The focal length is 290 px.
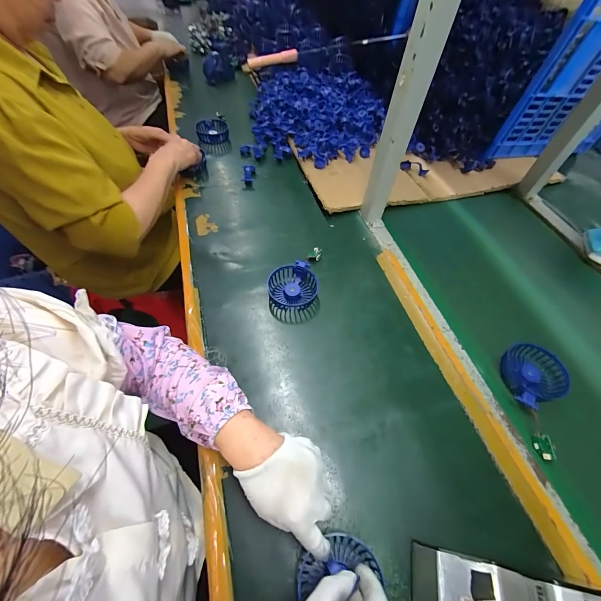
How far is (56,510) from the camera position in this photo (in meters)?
0.198

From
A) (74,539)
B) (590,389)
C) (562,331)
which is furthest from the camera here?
(562,331)

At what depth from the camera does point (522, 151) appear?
0.787 meters

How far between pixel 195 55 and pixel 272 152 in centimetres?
61.7

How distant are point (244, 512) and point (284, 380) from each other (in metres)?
0.170

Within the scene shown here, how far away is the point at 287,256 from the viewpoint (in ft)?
1.938

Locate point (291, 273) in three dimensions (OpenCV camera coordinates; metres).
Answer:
(-0.017, -0.051, 0.541)

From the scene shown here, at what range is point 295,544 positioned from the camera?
33.7 cm

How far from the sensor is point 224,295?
0.527 meters

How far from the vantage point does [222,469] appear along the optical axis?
37.4 cm

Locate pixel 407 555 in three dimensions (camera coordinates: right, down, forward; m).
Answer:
(0.122, 0.288, 0.330)

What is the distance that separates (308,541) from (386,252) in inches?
19.07

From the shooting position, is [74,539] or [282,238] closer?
[74,539]

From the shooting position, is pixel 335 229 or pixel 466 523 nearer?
pixel 466 523

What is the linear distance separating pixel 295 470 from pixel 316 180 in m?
0.616

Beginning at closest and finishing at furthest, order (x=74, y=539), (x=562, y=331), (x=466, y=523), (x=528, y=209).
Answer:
(x=74, y=539), (x=466, y=523), (x=562, y=331), (x=528, y=209)

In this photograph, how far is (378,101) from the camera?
2.684 ft

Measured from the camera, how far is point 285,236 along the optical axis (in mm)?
627

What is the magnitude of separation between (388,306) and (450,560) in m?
0.345

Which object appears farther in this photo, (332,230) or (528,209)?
(528,209)

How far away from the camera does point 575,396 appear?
0.465 metres

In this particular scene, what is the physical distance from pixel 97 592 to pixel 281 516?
5.94 inches

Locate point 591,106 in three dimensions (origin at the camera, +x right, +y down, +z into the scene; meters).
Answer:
(0.586, -0.389, 0.586)
